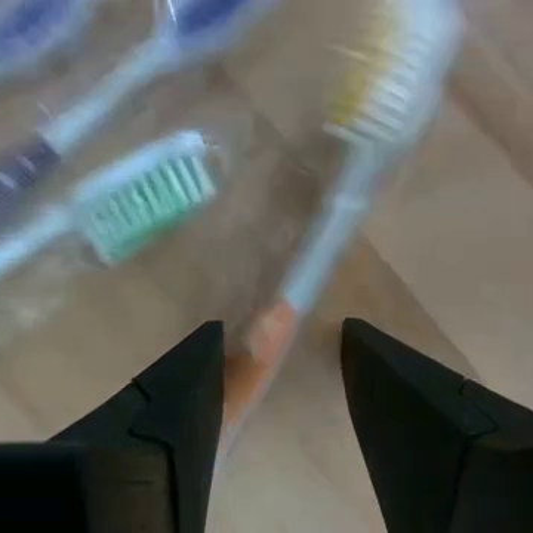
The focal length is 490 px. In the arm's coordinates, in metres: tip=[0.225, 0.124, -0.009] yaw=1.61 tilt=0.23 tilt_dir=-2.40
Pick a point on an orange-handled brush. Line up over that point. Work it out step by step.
Orange-handled brush: at (332, 253)
Going straight down, the gripper lands at: (295, 347)
Error right in the image ≈ 0.008 m
Error up in the image ≈ 0.021 m
Image right, in the arm's axes = (cos(yaw), sin(yaw)) = (cos(1.61), sin(1.61)) = (-0.039, 0.999)
Image up, in the arm's axes = (-sin(yaw), cos(yaw)) = (-0.999, -0.039)
Move = error right × image right + error up × image up = 0.008 × (-0.039, 0.999) + 0.021 × (-0.999, -0.039) = (-0.021, 0.007) m
New position = tip + move = (0.225, 0.124) + (-0.021, 0.007) = (0.204, 0.131) m
Distance to move = √((-0.021)² + 0.007²) = 0.022 m
Lined up already (within 0.02 m)? 0.022 ≥ 0.02, so no
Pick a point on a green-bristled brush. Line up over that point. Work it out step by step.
Green-bristled brush: at (96, 208)
Going straight down, the gripper lands at: (295, 347)
Error right in the image ≈ -0.042 m
Error up in the image ≈ 0.031 m
Image right, in the arm's axes = (cos(yaw), sin(yaw)) = (cos(1.61), sin(1.61)) = (-0.039, 0.999)
Image up, in the arm's axes = (-sin(yaw), cos(yaw)) = (-0.999, -0.039)
Move = error right × image right + error up × image up = -0.042 × (-0.039, 0.999) + 0.031 × (-0.999, -0.039) = (-0.029, -0.043) m
New position = tip + move = (0.225, 0.124) + (-0.029, -0.043) = (0.196, 0.081) m
Distance to move = √((-0.029)² + (-0.043)²) = 0.052 m
Lined up already (within 0.02 m)? 0.052 ≥ 0.02, so no
